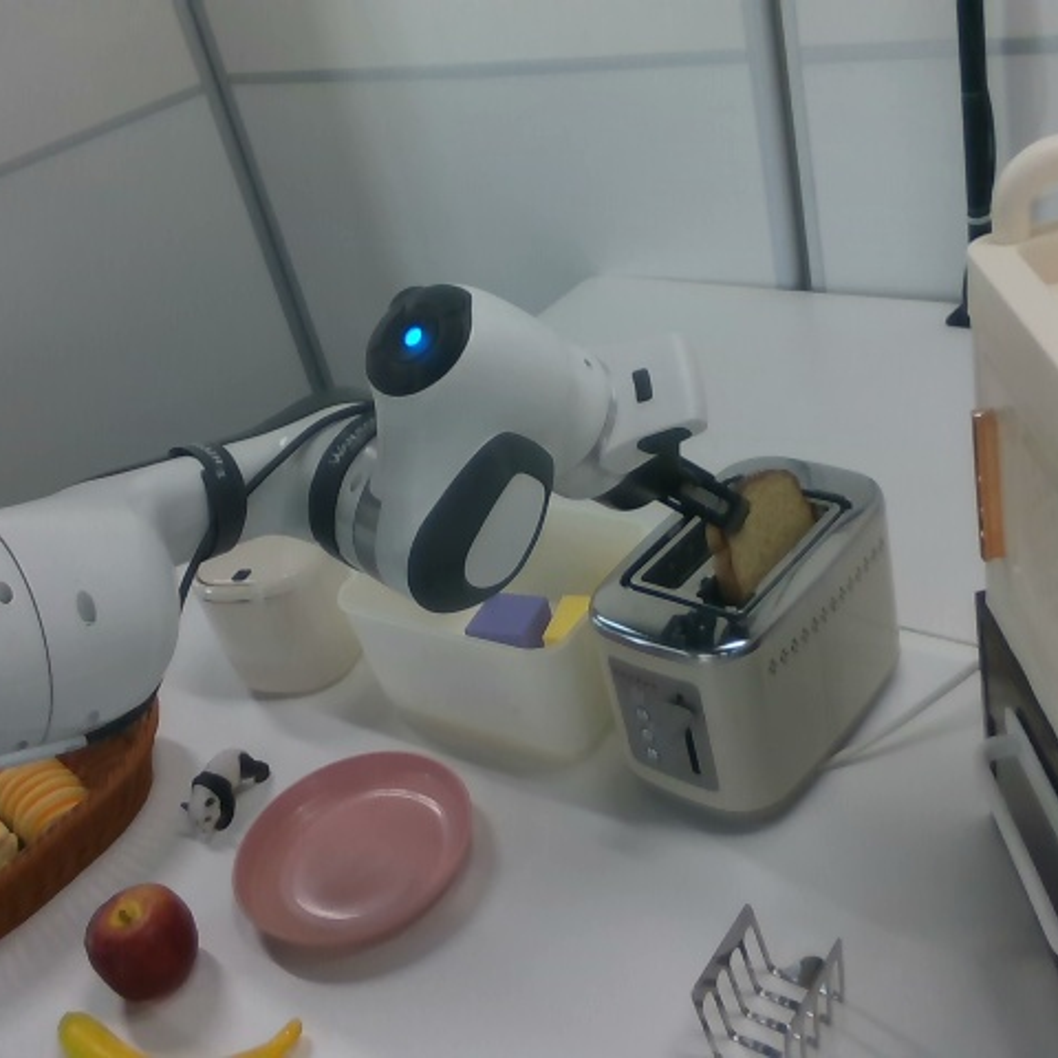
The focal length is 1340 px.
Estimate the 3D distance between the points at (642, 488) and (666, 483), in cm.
2.1
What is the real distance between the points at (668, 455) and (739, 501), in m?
0.064
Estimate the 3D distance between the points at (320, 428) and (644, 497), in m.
0.218
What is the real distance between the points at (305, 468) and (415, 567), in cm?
10.3
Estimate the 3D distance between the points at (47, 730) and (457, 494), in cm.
24.7
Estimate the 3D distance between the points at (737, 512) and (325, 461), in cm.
29.0
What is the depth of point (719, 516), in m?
0.889
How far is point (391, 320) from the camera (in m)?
0.737
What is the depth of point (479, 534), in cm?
73.4
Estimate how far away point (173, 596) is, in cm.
61.8
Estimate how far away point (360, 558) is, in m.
0.772
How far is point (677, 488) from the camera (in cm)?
89.0
